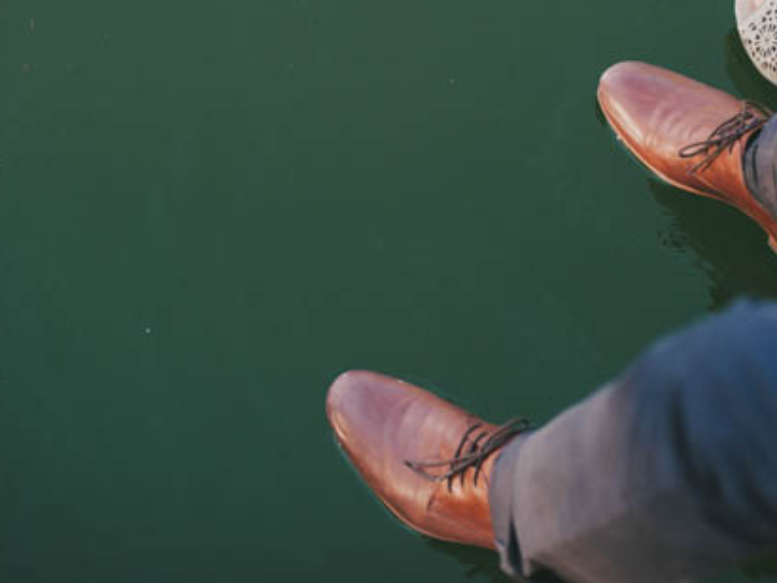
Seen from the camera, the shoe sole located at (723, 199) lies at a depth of 935 mm.
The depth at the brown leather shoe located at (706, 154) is 894 mm.
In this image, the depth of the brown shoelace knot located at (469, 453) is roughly 773 mm.
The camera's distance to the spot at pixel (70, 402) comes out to 862 mm.
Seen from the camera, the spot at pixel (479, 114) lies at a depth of 979 mm.
